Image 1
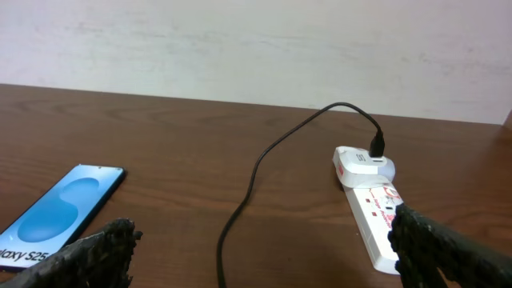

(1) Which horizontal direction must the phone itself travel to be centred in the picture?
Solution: Right
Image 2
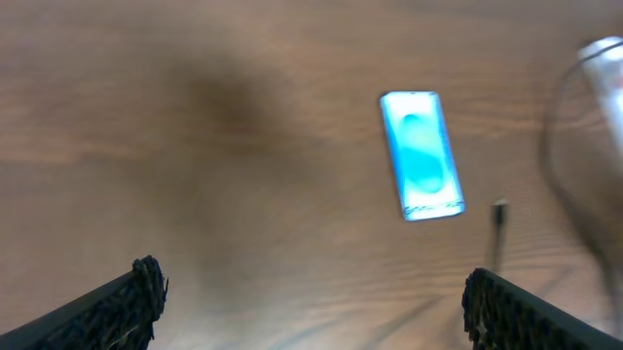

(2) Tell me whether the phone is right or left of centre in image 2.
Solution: Right
